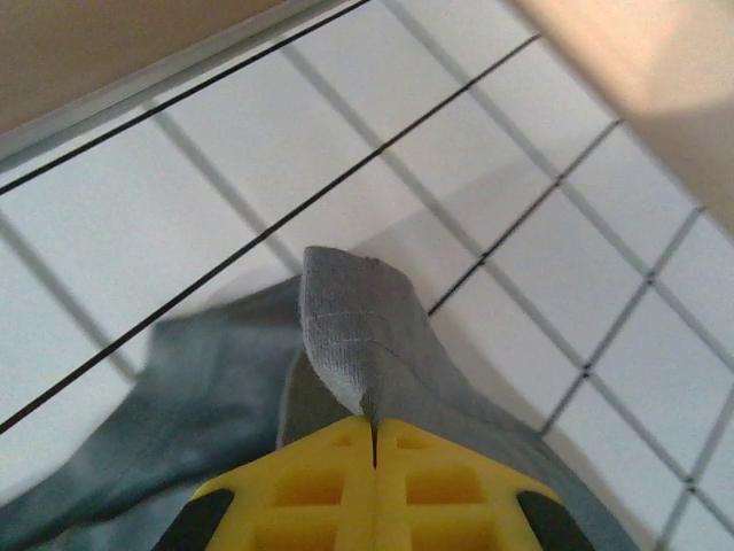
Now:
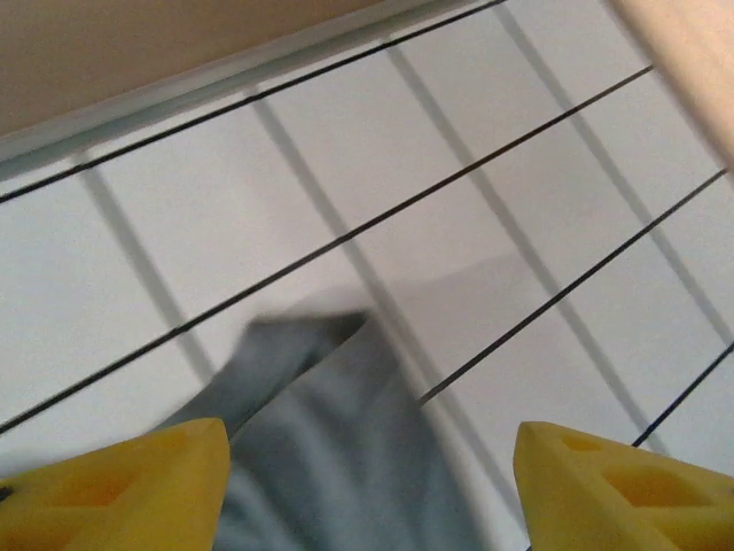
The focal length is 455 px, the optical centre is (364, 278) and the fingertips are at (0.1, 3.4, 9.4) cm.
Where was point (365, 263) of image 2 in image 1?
[286, 252]
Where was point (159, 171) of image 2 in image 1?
[62, 196]
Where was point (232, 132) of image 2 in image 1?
[134, 147]
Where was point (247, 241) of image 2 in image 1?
[164, 251]
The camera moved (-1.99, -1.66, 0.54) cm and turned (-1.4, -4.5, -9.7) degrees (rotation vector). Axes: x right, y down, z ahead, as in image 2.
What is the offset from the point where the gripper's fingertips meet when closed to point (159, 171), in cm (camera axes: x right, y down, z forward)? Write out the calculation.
In image 1: (62, 196)
Lens distortion: small
Without the rotation = (62, 196) rotated by (1.4, 4.5, 9.7) degrees = (127, 144)
Shift in x = 127 - 159 = -32 px
Pixels from centre = 127 - 364 = -237 px
Depth = (focal length * move right - pixels from centre * move ahead) / shift = (455 * (-1.99) - (-237) * 0.54) / (-32) = (-905.45 - (-127.98)) / (-32) = -777.47 / (-32) = 24.3 cm
Right of the camera = (x - centre x) * depth / focal length = (159 - 364) * 24.3 / 455 = -10.9 cm
Down from the camera = (y - centre y) * depth / focal length = (171 - 278) * 24.3 / 455 = -5.7 cm
From the fingertips = (right, down, depth) - fingertips = (-10.9, -5.7, 24.3) - (0.1, 3.4, 9.4) = (-11.0, -9.1, 14.9) cm
If I closed now, would that point be between the fingertips? no
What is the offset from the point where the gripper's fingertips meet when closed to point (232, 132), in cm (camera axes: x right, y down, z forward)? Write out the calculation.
In image 1: (134, 147)
Lens distortion: small
Without the rotation = (134, 147) rotated by (1.4, 4.5, 9.7) degrees = (201, 106)
Shift in x = 201 - 232 = -31 px
Pixels from centre = 201 - 364 = -163 px
Depth = (focal length * move right - pixels from centre * move ahead) / shift = (455 * (-1.99) - (-163) * 0.54) / (-31) = (-905.45 - (-88.02)) / (-31) = -817.43 / (-31) = 26.4 cm
Right of the camera = (x - centre x) * depth / focal length = (232 - 364) * 26.4 / 455 = -7.7 cm
Down from the camera = (y - centre y) * depth / focal length = (132 - 278) * 26.4 / 455 = -8.5 cm
From the fingertips = (right, down, depth) - fingertips = (-7.7, -8.5, 26.4) - (0.1, 3.4, 9.4) = (-7.8, -11.9, 17.0) cm
If I closed now, would that point be between the fingertips? no
